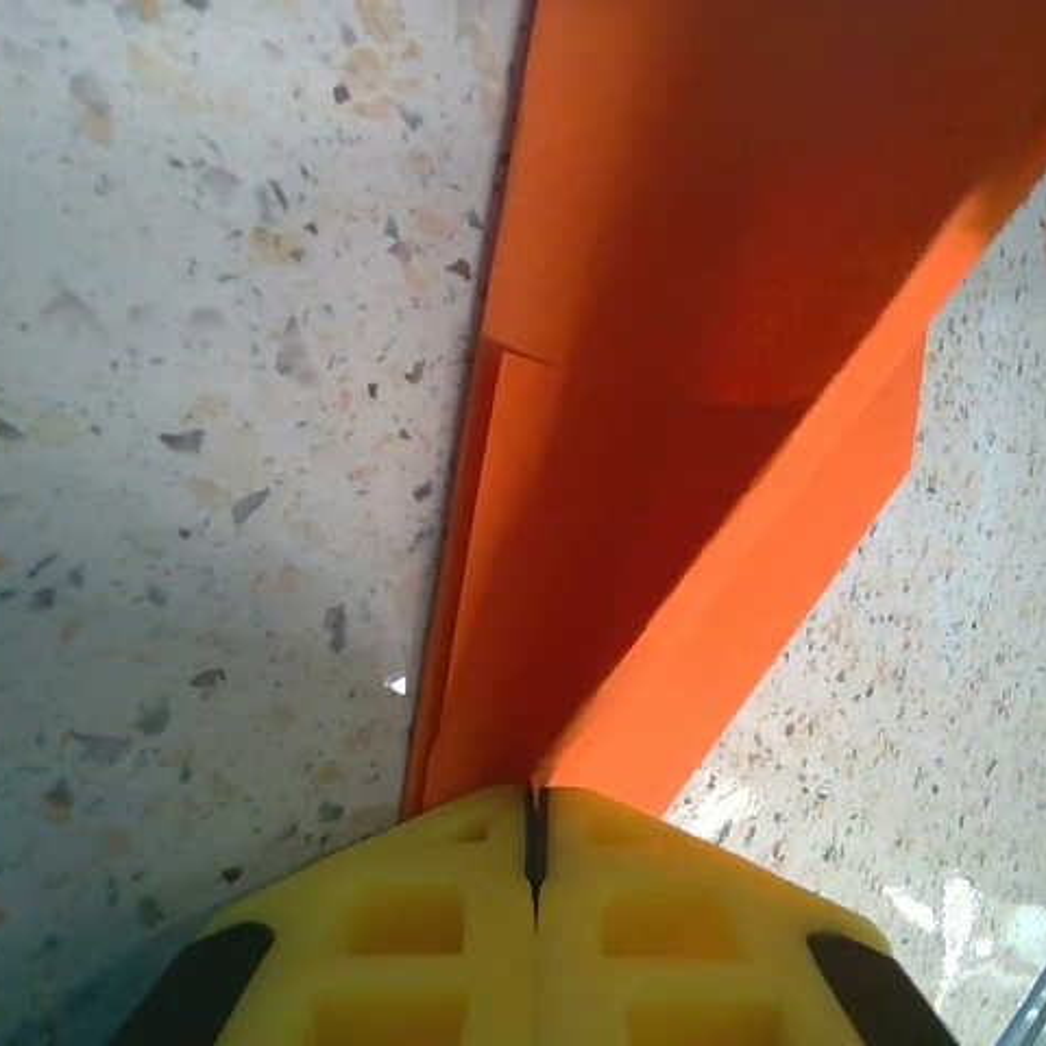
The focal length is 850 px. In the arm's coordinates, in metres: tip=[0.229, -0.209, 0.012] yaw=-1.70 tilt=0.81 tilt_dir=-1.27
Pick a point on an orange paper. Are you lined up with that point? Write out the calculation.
Orange paper: pixel (757, 190)
Spot straight below the gripper: (510, 818)
Gap right in the picture ≈ 0.012 m
Gap up in the picture ≈ 0.066 m
Picture right, in the arm's axes = (cos(yaw), sin(yaw)) = (cos(-1.70), sin(-1.70)) = (-0.129, -0.992)
Picture up, in the arm's axes = (-sin(yaw), cos(yaw)) = (0.992, -0.129)
Move = gap right * picture right + gap up * picture up = 0.012 * (-0.129, -0.992) + 0.066 * (0.992, -0.129) = (0.064, -0.020) m
Goal = tip + move = (0.229, -0.209) + (0.064, -0.020) = (0.293, -0.229) m
Distance to move = sqrt(0.064^2 + (-0.020)^2) = 0.067 m
Lined up (within 0.02 m)? 0.067 >= 0.02, so no
